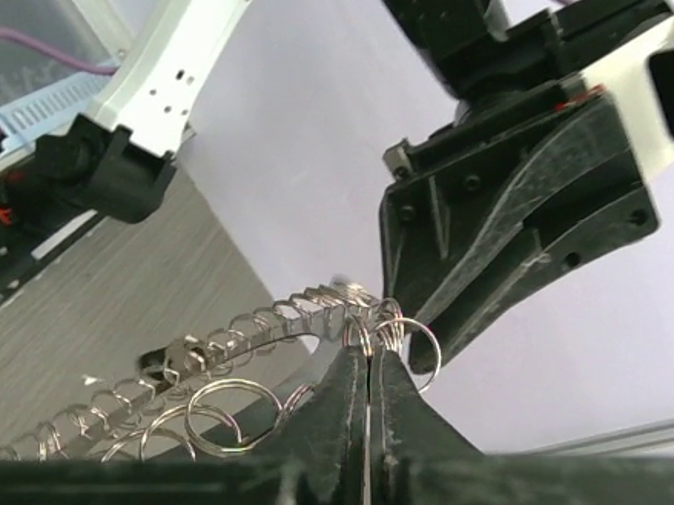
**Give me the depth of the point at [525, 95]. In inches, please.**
The camera is 9.8 in from the point at [525, 95].

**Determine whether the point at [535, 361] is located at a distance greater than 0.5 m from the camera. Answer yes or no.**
Yes

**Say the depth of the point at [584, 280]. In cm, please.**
Estimated at 81.7 cm.

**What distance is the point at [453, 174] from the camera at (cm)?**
About 24.5 cm from the camera.

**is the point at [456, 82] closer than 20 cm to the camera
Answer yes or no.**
No

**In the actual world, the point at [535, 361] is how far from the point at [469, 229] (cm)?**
It comes to 74.4 cm.

